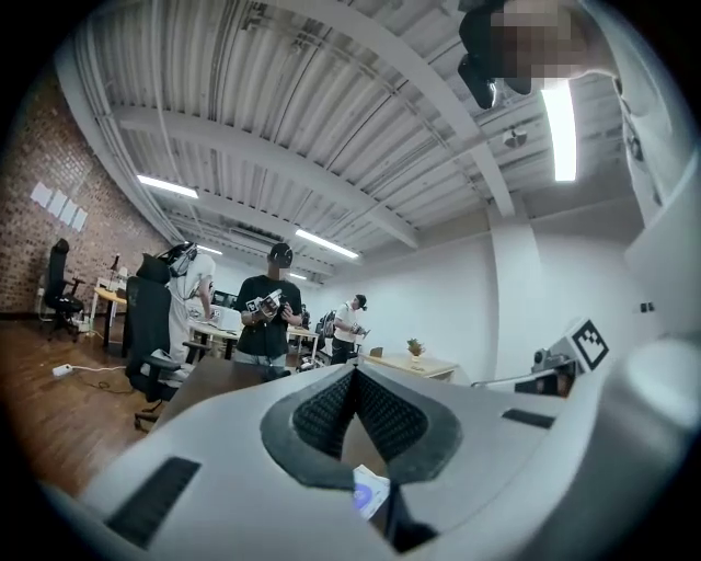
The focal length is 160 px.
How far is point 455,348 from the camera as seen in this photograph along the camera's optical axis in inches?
78.26

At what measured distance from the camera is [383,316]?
3.202 metres

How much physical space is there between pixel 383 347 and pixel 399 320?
626 mm

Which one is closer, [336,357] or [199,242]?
[336,357]

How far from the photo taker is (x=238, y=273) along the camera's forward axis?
4.479m

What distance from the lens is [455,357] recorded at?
6.408ft

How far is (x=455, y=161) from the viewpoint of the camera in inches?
56.43

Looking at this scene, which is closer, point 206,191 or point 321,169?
point 321,169

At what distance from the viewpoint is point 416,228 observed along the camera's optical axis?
2843 mm

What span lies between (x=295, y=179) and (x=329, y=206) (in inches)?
37.40

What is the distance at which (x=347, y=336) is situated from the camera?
90.15 inches

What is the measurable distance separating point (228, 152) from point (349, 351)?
303.3 cm

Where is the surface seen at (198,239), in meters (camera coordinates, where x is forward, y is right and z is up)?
(3.752, -4.462, 1.229)

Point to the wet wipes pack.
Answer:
[367,496]

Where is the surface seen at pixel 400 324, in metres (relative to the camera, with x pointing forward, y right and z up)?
(2.847, 0.877, -0.783)

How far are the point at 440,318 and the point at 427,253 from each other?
3.675ft

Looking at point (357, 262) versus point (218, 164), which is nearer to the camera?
point (218, 164)

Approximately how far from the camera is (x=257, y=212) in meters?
2.903
